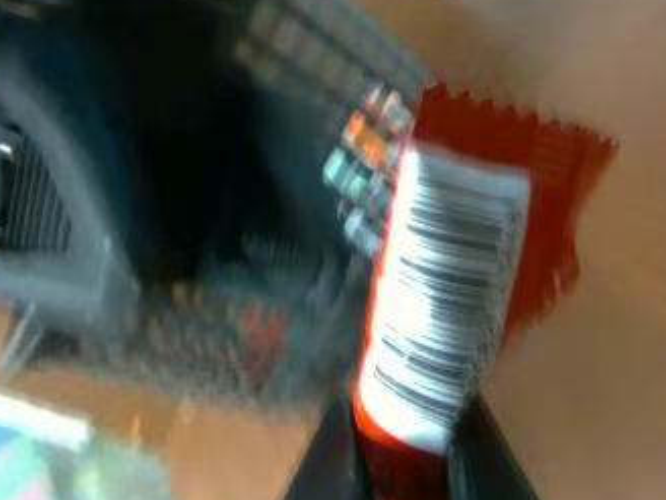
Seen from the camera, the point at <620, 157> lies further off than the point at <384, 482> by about 37 cm.
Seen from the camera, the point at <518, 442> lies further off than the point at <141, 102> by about 26 cm.
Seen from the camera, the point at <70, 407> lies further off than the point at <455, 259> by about 86 cm.
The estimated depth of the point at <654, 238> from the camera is 40 cm.
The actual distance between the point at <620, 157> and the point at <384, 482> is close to 43 cm.
